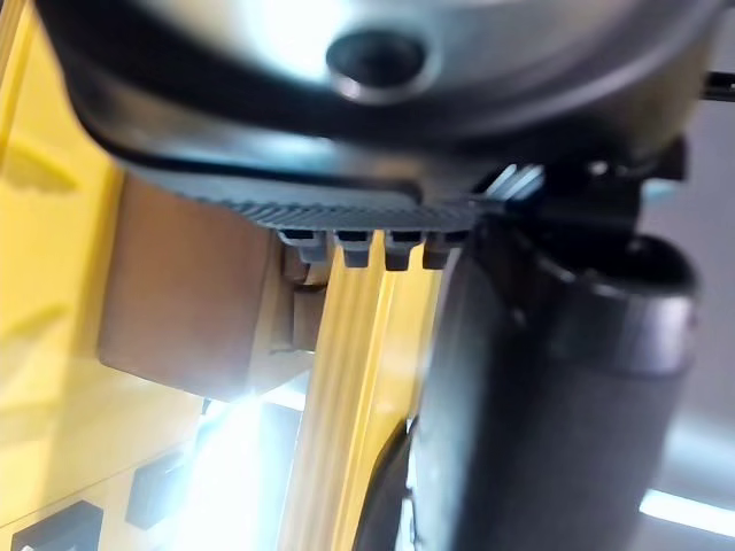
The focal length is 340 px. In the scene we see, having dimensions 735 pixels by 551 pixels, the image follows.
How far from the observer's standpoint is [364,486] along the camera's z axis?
32.7 cm

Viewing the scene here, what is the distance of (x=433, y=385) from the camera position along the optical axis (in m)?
0.065

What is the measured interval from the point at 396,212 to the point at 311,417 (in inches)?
8.98

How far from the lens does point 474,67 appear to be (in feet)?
0.139

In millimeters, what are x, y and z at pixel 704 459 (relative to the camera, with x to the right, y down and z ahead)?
(685, 350, 722)

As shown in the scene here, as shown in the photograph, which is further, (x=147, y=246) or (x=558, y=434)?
(x=147, y=246)

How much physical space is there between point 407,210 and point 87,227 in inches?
25.49

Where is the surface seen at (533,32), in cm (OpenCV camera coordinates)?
(1.7, -3.0, 3.9)

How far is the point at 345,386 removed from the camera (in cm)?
25.9

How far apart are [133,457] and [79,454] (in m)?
0.131

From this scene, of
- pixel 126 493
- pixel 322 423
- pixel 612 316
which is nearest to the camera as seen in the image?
pixel 612 316

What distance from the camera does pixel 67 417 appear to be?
554mm

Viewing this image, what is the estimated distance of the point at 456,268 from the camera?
0.214ft

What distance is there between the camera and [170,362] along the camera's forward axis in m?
0.519

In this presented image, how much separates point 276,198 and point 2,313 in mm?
608

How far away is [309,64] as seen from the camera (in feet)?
0.141

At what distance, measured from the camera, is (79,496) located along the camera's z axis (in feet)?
1.959

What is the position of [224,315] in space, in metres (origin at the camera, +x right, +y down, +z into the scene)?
(-0.227, 0.028, 0.492)

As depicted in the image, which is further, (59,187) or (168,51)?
(59,187)

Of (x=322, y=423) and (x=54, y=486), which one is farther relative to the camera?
(x=54, y=486)

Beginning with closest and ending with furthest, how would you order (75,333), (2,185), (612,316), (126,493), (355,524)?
(612,316)
(355,524)
(2,185)
(75,333)
(126,493)

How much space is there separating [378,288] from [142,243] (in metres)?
0.455

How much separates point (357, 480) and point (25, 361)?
0.529 m
